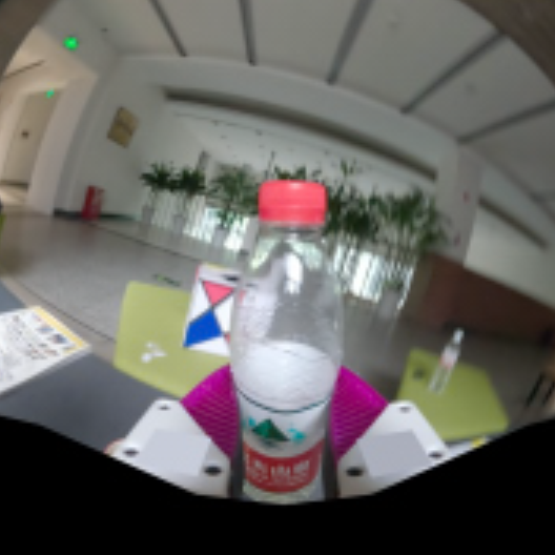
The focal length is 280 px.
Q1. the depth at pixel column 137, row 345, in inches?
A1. Close to 25.0 in.

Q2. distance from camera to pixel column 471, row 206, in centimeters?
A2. Looks like 365.8 cm.

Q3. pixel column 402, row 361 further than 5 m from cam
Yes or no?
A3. No.

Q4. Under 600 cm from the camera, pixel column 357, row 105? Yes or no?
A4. Yes.

